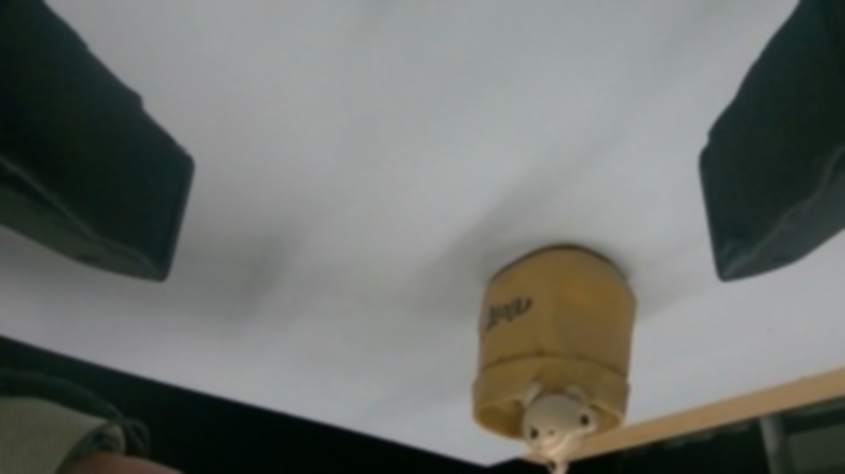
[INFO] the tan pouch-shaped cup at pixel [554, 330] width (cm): 7.3
